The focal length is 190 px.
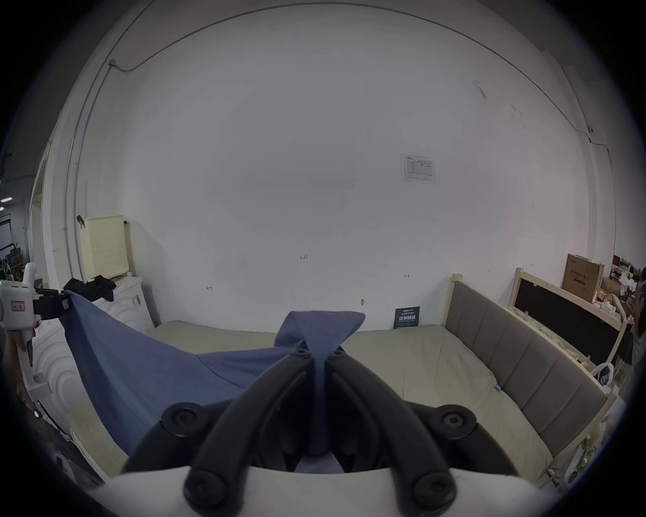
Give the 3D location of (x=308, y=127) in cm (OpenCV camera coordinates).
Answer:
(-8.0, -72.4, 89.4)

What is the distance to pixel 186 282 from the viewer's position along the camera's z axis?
1092mm

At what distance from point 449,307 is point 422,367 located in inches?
19.13

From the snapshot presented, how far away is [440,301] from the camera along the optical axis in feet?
3.63

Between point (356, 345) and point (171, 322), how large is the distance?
1.27 meters

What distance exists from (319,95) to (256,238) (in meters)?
0.92

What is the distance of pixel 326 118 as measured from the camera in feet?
2.89

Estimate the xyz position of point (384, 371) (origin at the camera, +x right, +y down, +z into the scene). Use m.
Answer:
(0.277, 0.513, 0.748)

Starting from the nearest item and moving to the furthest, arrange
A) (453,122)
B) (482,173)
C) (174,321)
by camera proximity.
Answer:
(453,122)
(482,173)
(174,321)

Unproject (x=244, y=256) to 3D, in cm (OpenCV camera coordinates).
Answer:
(-45.7, -1.5, 105.1)

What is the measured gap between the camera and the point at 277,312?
1.12 metres

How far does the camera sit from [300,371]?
7.7 cm

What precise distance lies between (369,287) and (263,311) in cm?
65.9

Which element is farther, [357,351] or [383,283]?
[383,283]

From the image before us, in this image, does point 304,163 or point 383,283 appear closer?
point 304,163

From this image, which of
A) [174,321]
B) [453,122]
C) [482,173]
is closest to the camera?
[453,122]

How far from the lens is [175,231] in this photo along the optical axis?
1.02 meters

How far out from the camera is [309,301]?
43.47 inches

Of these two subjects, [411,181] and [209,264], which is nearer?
[411,181]

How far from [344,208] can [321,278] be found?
41.1 cm

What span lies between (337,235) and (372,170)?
410mm

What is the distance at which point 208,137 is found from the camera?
0.89 m

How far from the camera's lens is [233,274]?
3.524 feet
